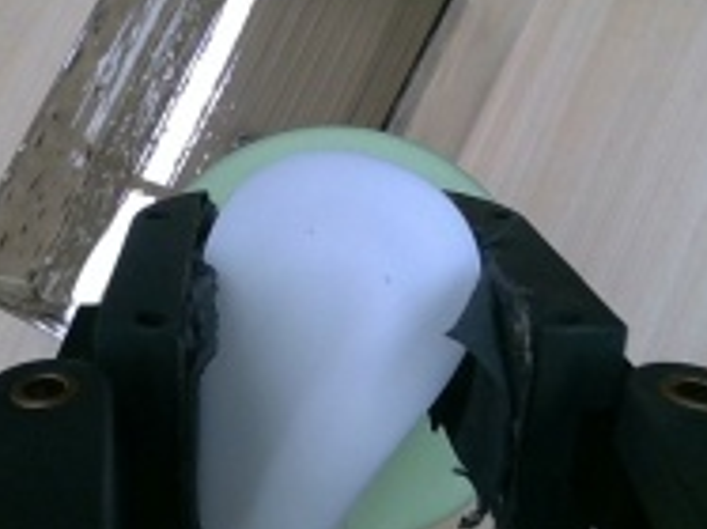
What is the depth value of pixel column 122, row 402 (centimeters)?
7.6 cm
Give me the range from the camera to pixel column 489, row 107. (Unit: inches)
17.4 in
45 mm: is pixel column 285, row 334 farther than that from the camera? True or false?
true
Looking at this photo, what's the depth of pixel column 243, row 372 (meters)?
0.094 m
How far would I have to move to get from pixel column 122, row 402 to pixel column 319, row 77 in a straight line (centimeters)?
39.0 cm
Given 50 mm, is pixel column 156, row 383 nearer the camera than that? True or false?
false
